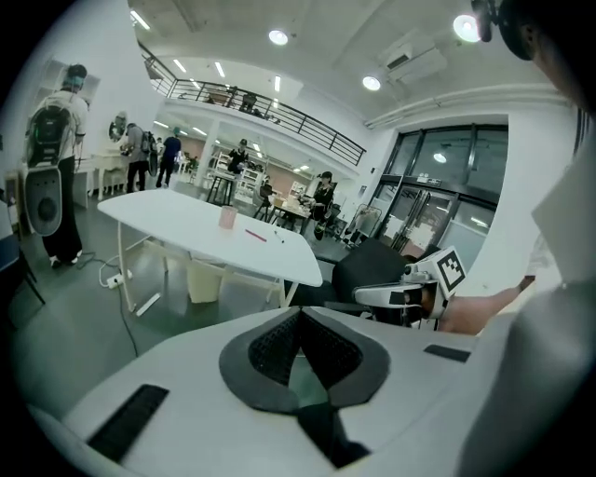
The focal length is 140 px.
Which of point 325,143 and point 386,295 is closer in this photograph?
point 386,295

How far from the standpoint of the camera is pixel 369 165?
14.691 ft

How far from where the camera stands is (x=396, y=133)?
3652 millimetres

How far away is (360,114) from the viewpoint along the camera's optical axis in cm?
413.7

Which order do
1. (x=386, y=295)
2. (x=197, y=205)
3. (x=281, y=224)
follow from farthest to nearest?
1. (x=281, y=224)
2. (x=197, y=205)
3. (x=386, y=295)

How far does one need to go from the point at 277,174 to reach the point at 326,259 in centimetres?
585.2

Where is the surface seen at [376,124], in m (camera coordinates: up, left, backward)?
(4.257, -2.920, -4.066)

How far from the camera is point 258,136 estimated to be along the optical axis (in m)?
4.380

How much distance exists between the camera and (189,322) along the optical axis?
2.519 feet

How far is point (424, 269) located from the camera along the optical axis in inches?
7.43

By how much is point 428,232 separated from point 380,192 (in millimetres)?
2272

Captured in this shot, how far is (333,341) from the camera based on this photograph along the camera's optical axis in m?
0.068

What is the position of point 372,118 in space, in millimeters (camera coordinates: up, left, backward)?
(4612, -2833, -4152)

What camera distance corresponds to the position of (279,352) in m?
0.072

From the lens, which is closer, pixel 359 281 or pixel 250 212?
pixel 359 281

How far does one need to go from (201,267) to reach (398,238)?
390.0 centimetres

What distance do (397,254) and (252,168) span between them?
5002 millimetres

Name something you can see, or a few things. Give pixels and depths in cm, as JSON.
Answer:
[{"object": "holder", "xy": [227, 218], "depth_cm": 67.5}, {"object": "white bin", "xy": [205, 279], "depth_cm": 90.0}]
